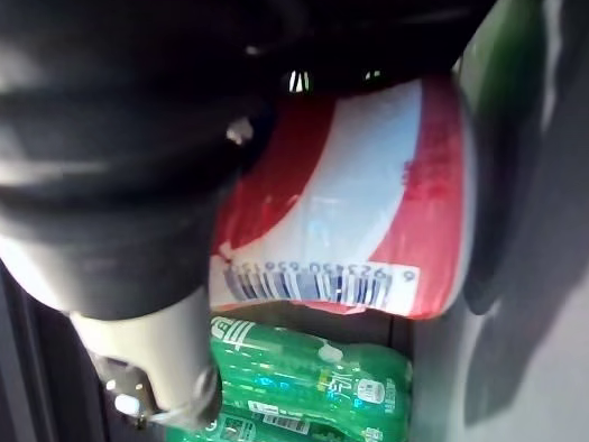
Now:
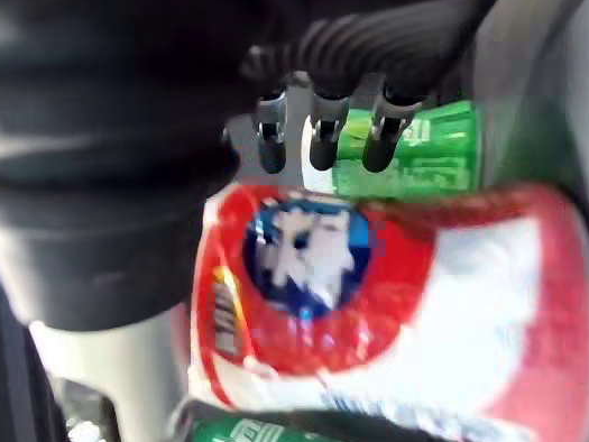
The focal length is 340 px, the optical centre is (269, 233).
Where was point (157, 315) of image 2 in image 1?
on the gripper
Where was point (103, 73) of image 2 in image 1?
on the gripper
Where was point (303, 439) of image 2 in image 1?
[273, 331]
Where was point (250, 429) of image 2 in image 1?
[224, 322]
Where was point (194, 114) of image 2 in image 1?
on the gripper
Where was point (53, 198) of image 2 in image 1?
on the gripper
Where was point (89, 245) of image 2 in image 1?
on the gripper
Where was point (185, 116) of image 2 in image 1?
on the gripper
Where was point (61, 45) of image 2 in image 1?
on the gripper
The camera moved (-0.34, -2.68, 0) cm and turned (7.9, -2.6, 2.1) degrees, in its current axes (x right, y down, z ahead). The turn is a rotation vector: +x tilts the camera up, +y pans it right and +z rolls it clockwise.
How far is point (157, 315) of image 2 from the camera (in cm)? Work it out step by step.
In image 1: it moves with the camera, so can't triangulate
Depth ≈ 6.6 cm
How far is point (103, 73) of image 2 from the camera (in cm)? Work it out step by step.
In image 1: it moves with the camera, so can't triangulate
Depth ≈ 4.1 cm
